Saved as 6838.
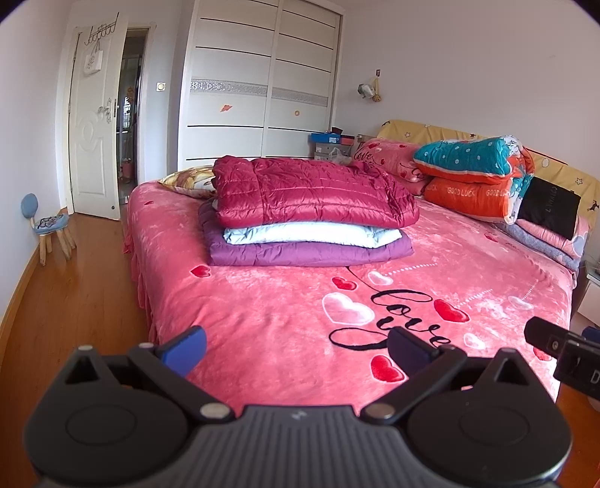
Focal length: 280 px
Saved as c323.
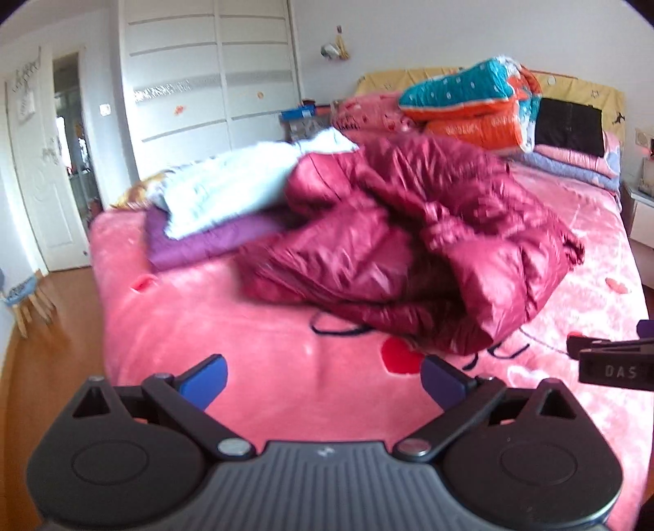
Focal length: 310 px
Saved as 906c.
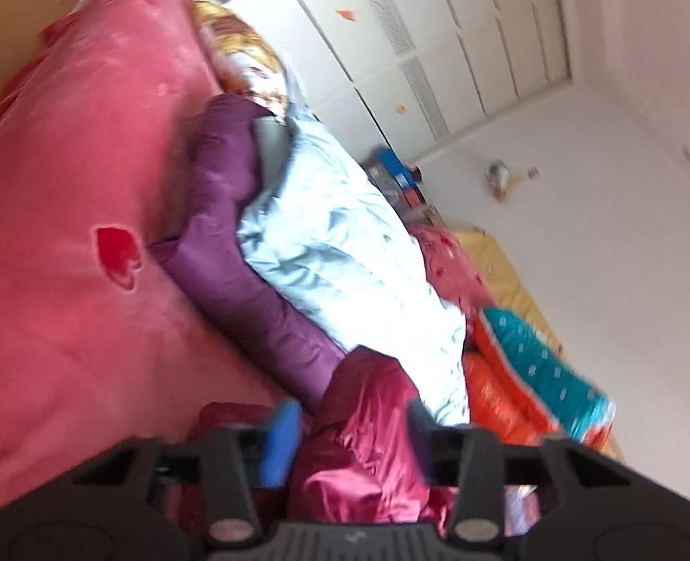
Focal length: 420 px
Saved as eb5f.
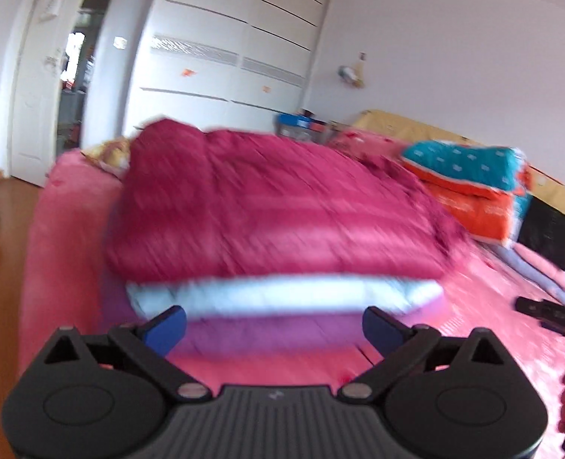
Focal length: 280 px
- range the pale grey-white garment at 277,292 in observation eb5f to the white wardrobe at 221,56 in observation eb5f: 217.5 cm.
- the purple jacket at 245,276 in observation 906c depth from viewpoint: 27.3 cm.
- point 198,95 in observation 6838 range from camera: 190.6 cm.
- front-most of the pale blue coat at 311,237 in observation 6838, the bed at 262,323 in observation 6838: The bed.
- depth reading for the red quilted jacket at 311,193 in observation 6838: 53.8 cm.
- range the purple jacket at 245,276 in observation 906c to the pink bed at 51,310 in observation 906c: 13.6 cm.
